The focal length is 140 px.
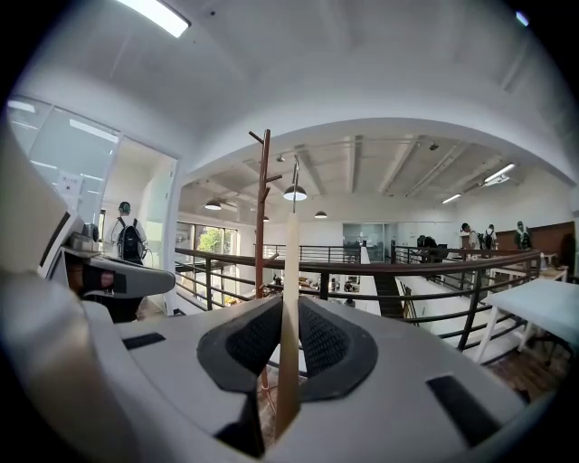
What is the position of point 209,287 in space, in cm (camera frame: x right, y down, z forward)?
(-99.4, 68.7, 144.6)

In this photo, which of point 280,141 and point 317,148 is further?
point 317,148

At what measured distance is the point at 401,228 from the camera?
194.43 inches

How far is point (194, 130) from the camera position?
1.755m

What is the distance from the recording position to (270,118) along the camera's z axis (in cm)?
127.0

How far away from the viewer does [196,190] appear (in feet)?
15.119

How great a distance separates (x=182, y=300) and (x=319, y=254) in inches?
219.36

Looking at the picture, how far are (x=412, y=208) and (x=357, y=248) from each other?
9.764ft

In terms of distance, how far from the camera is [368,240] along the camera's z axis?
5530 millimetres

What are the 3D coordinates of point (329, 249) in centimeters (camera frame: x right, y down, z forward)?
(177.3, 86.3, 617.0)

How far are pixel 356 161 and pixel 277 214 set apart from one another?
4535mm

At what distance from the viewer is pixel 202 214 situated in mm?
4931

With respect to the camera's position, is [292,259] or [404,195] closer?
[292,259]

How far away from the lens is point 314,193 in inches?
235.86

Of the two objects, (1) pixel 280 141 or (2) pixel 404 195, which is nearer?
(1) pixel 280 141

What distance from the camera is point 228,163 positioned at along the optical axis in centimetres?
163.6

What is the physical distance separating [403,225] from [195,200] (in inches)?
338.74

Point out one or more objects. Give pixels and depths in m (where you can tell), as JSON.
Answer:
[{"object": "rack", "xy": [261, 219], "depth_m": 0.603}, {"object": "hanger", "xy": [290, 263]}]
